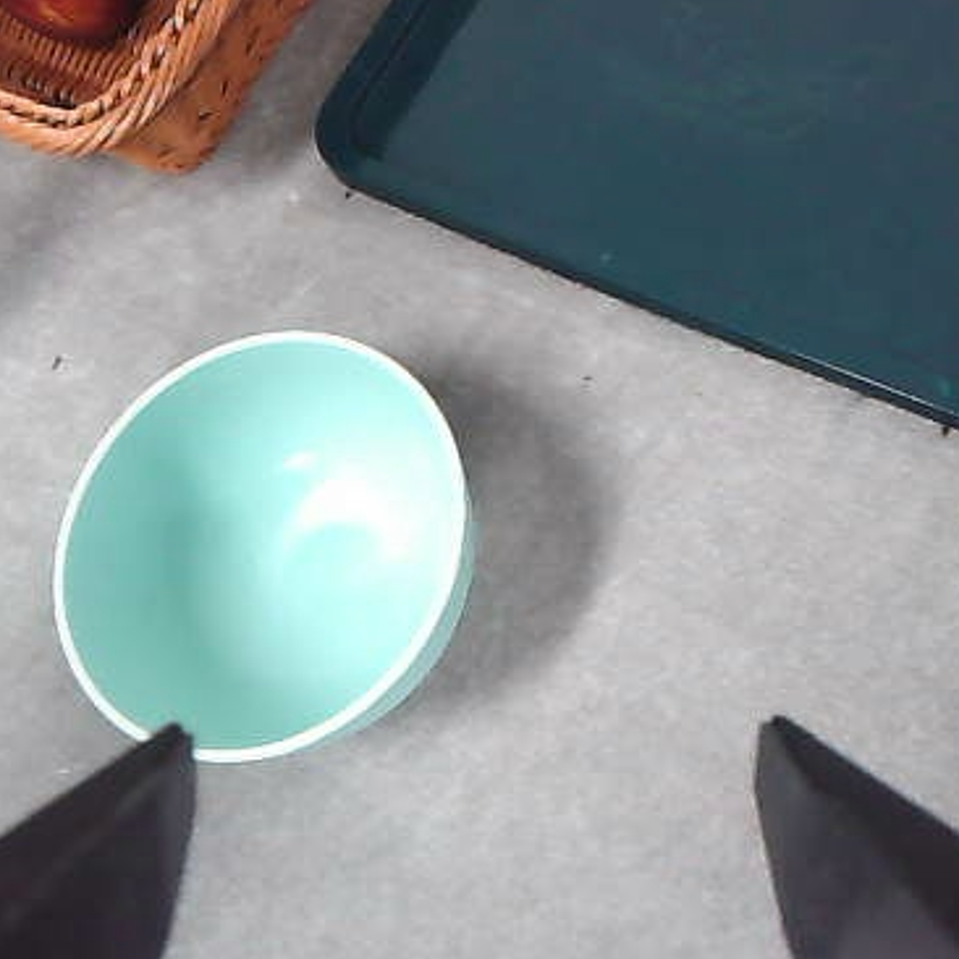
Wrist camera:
Rotating the image by a half turn, which half holds the dark green tray located at (879, 137), left or right?
=> left
If one sentence says the dark green tray located at (879, 137) is not left of centre and another says the dark green tray located at (879, 137) is not right of centre, which sentence is wrong, the first or the second?
=> the second
